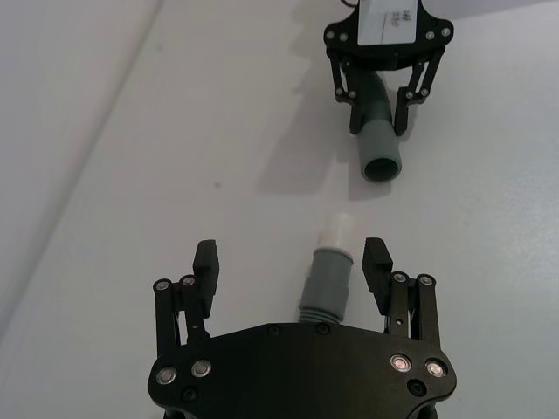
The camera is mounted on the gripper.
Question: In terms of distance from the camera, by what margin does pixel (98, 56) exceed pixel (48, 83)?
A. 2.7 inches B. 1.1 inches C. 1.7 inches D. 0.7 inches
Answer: A.

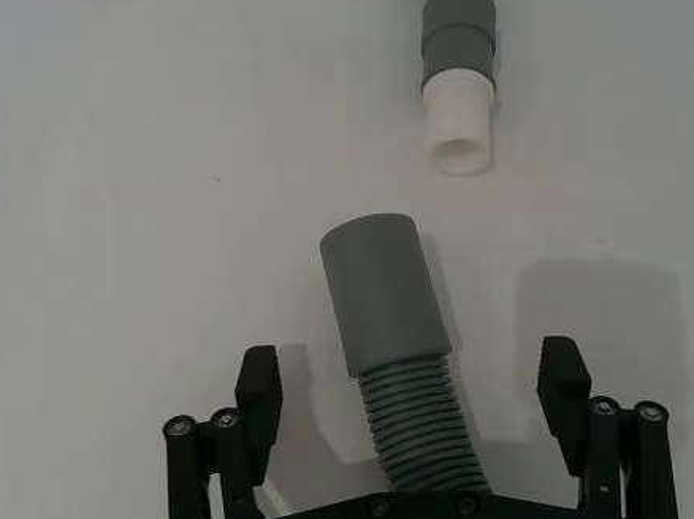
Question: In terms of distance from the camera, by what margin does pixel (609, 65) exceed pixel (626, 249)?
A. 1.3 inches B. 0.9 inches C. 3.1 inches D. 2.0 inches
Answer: A.

